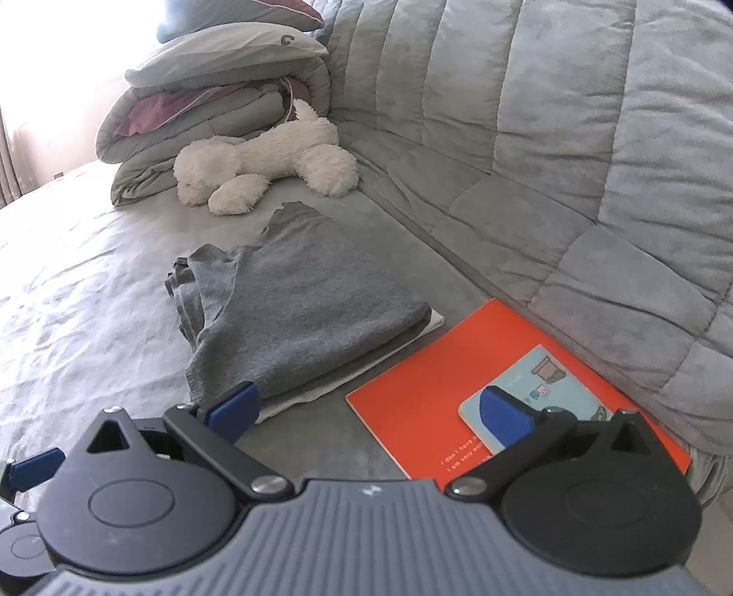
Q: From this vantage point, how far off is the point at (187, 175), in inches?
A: 17.9
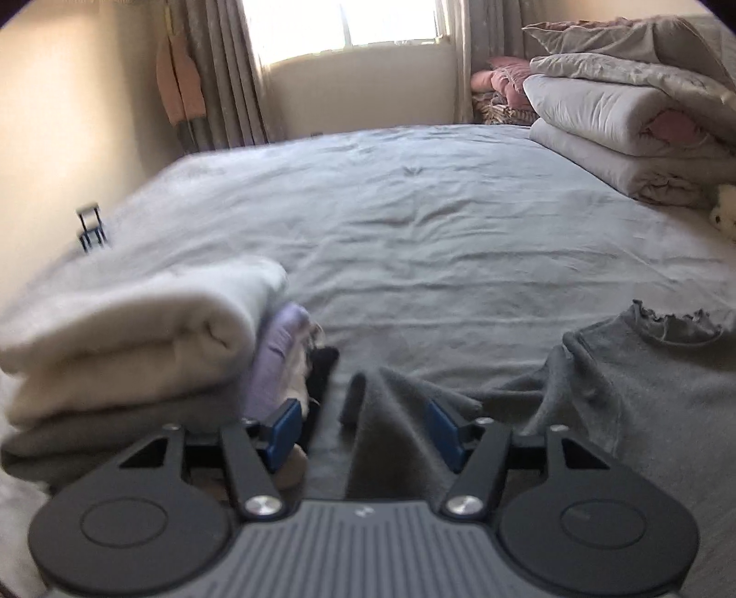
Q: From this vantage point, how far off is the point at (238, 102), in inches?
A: 69.9
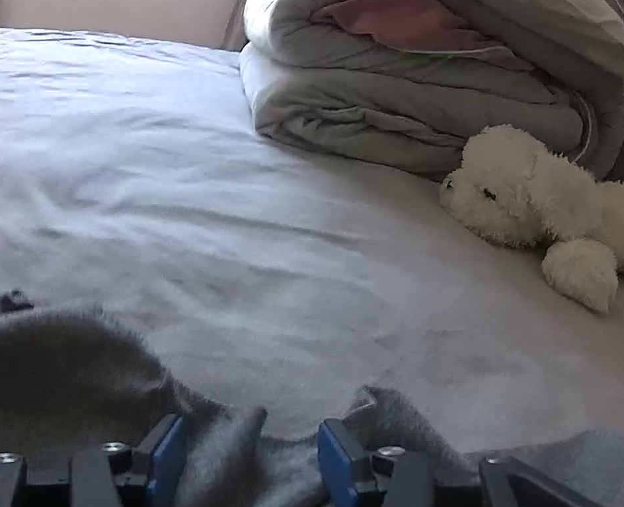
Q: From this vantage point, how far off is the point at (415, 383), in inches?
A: 8.5
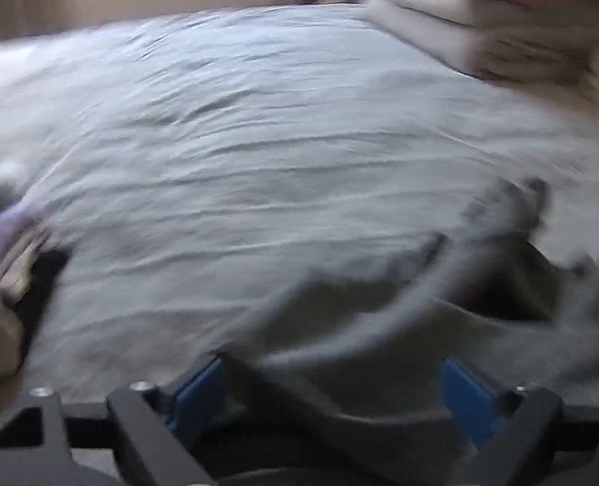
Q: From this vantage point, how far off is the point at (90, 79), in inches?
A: 28.2
